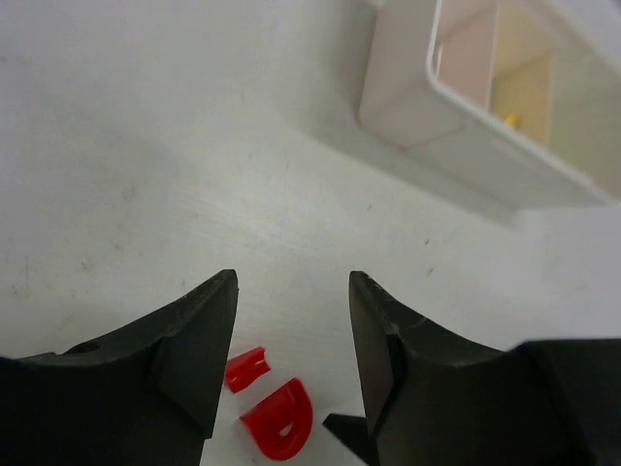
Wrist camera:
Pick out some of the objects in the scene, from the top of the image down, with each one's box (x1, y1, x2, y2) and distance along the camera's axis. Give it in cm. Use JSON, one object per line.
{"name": "white plastic bin", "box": [360, 0, 621, 208], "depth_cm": 38.8}
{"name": "yellow object", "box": [505, 113, 521, 129], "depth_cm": 36.8}
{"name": "red plastic object", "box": [224, 347, 271, 393], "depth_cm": 24.5}
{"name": "red plastic object", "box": [241, 379, 313, 461], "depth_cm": 25.2}

